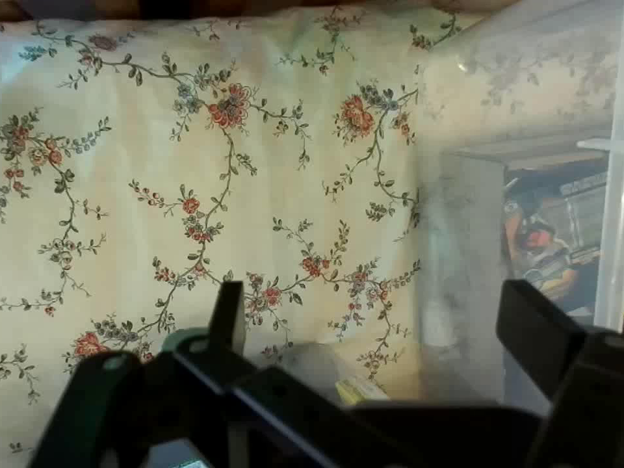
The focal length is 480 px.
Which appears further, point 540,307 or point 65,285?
point 65,285

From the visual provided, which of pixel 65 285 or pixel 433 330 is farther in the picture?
pixel 433 330

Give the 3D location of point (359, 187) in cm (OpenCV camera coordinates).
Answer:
(4.6, -4.5, 46.5)

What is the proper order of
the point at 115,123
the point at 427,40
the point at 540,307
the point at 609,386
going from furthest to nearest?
the point at 427,40 > the point at 115,123 > the point at 540,307 > the point at 609,386

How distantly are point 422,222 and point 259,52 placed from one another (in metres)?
0.230

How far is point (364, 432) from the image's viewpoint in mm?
78

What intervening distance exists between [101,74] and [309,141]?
0.605 feet

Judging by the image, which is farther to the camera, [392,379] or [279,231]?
[392,379]

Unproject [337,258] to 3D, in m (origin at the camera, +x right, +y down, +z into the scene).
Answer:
(0.025, 0.024, 0.474)

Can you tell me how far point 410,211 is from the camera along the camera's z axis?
488 millimetres

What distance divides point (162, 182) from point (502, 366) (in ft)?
1.142

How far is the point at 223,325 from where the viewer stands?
0.418 feet

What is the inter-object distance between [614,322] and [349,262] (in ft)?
0.850

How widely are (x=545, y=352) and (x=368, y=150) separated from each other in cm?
34.4

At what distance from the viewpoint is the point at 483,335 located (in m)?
0.466

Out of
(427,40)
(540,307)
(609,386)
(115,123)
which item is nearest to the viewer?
(609,386)

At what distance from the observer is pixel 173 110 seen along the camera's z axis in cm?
39.9

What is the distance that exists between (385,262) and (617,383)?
15.58 inches

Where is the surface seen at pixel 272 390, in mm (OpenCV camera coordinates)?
(-8, 30, 91)

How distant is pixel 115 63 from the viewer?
0.384 meters

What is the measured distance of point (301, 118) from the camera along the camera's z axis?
436 mm

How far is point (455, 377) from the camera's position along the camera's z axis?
20.36 inches

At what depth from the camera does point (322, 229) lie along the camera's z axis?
0.462m
